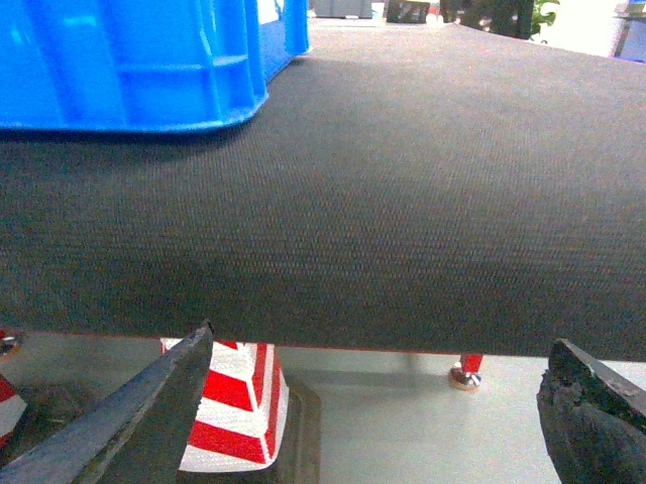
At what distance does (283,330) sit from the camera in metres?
0.17

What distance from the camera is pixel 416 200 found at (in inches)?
6.54

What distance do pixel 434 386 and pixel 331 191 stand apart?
3.032ft

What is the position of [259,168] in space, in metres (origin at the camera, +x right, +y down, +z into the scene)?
(-0.031, -0.035, 0.175)

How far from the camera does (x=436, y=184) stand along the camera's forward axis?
17.4 centimetres

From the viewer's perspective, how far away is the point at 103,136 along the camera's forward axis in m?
0.19

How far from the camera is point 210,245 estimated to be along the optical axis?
15.5cm

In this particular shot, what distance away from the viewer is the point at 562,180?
0.18 metres

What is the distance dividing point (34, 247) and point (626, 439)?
0.636ft

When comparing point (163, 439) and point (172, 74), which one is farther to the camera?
point (172, 74)

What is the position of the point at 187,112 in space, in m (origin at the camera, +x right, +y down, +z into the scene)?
(-0.064, -0.062, 0.180)

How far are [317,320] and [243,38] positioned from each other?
13.0 cm

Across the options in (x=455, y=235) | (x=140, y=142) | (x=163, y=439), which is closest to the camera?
(x=163, y=439)

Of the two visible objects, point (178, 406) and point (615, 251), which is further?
point (615, 251)

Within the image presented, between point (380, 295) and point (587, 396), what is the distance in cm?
8.4

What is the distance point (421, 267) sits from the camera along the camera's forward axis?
155 millimetres

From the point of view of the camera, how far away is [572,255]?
0.16 m

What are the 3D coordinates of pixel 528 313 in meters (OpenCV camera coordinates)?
(0.079, 0.025, 0.161)

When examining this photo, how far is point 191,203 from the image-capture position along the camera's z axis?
0.16 meters

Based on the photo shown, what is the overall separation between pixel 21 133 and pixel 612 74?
1.647 ft

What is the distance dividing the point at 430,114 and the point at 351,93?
0.239 feet

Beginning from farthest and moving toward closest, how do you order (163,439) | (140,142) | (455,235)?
(140,142) → (455,235) → (163,439)

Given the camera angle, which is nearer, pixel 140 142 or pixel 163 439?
pixel 163 439
